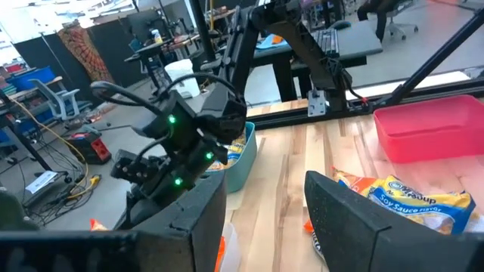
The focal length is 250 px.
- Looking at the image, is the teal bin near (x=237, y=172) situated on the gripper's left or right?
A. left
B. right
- A. left
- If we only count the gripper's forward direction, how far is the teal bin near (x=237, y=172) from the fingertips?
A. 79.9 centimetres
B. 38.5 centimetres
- B. 38.5 centimetres
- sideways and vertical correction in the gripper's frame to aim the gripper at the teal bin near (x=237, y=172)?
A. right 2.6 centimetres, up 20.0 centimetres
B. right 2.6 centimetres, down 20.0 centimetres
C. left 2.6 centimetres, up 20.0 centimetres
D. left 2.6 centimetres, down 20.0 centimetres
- D. left 2.6 centimetres, down 20.0 centimetres
